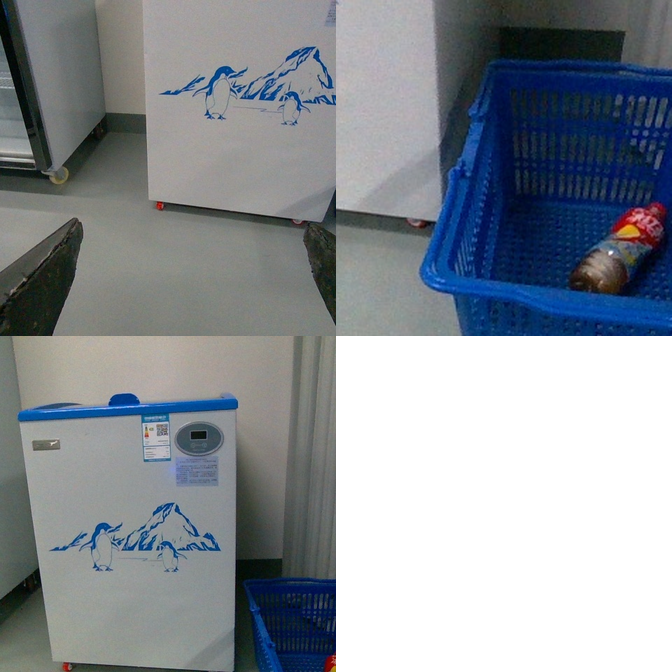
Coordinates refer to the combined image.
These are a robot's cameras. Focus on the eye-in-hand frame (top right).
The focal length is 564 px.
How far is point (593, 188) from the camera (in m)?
0.884
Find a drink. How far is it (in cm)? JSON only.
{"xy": [620, 247], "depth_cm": 74.4}
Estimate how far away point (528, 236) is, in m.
0.841
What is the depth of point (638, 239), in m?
0.760
